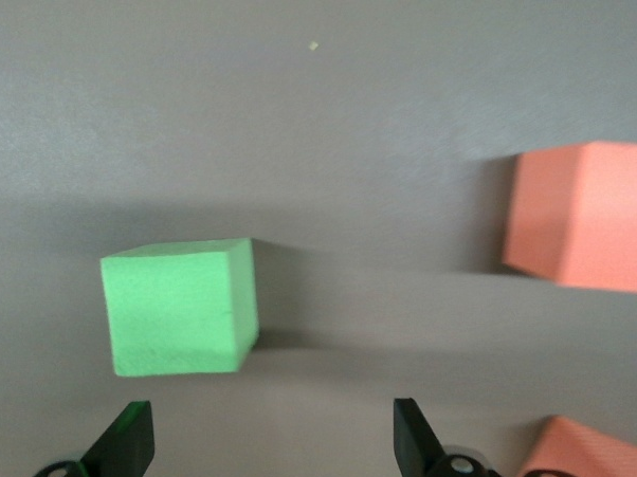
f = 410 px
<question>If you were aiming the camera, would you swing it right or left to put the green block at [179, 298] dead centre?
[A] left
[B] right</question>
<answer>A</answer>
<question>I want a half-size crop that includes the green block at [179, 298]. Which half do I discard, left or right?
[A] right
[B] left</question>
<answer>A</answer>
<question>If the photo were rotated 180 degrees, which side would the orange block at [571, 226] end up on, right or left?
[A] left
[B] right</question>
<answer>A</answer>
